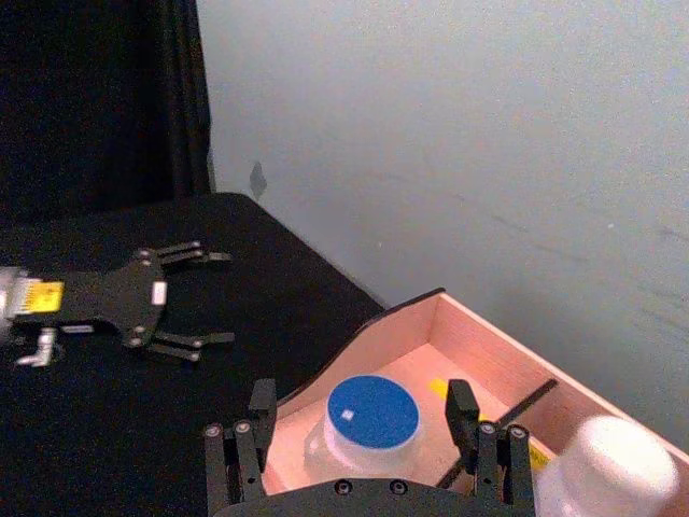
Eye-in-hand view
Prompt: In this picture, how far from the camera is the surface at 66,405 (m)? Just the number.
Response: 0.387

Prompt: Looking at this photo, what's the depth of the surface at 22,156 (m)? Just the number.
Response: 0.715

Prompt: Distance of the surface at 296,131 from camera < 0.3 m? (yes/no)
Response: No.

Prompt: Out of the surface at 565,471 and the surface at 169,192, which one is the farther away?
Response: surface at 169,192

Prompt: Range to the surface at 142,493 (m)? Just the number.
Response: 0.324

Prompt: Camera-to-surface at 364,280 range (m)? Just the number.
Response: 0.586

